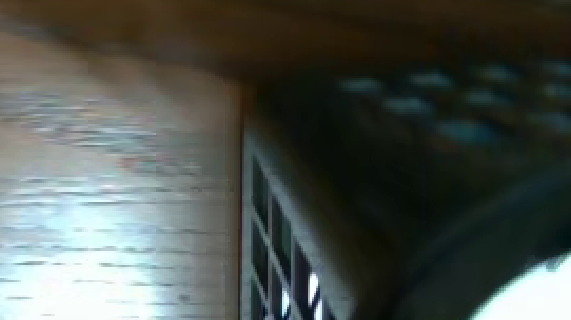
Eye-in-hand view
Estimate the real-world distance between the surface at (555, 34) and the surface at (85, 87). [centimeters]
Answer: The Euclidean distance from the surface at (555, 34) to the surface at (85, 87) measures 9.8 centimetres.
Determine whether the surface at (3, 62) or the surface at (175, 207) is closer to the camera.
Answer: Comparing how far the surface at (3, 62) and the surface at (175, 207) are from the camera, the nearer is the surface at (3, 62).
From this vantage point, how far off is the surface at (95, 158)? [centimeters]
Answer: The surface at (95, 158) has a depth from the camera of 13.1 centimetres.
